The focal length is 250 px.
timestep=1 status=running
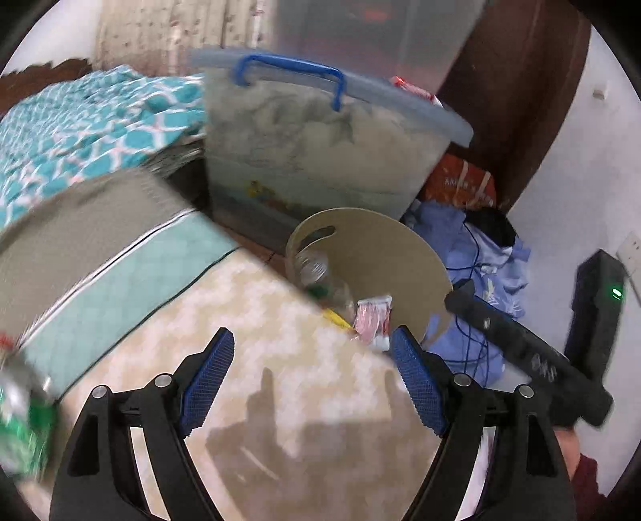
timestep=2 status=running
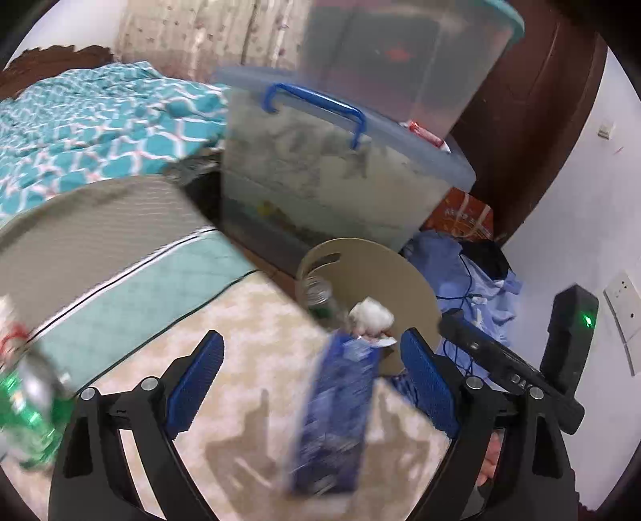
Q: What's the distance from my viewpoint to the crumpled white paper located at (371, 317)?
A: 322 mm
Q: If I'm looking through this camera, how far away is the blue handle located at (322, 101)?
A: 256 mm
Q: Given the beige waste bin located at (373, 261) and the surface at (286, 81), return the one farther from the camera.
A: the beige waste bin located at (373, 261)
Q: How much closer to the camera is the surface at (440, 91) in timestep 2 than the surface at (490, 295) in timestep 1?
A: 267 mm
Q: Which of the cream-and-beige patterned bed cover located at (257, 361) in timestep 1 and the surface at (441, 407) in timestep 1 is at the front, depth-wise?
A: the surface at (441, 407) in timestep 1
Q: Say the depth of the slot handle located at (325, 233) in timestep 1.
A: 345 mm
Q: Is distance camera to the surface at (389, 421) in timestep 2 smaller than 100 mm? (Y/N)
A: N
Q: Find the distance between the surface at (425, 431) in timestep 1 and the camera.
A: 146 mm
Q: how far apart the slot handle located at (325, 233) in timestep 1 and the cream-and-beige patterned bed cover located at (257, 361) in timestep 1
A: 224 mm
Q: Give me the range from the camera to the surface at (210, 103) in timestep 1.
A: 326 mm
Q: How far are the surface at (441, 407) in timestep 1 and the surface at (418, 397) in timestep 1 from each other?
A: 19 mm
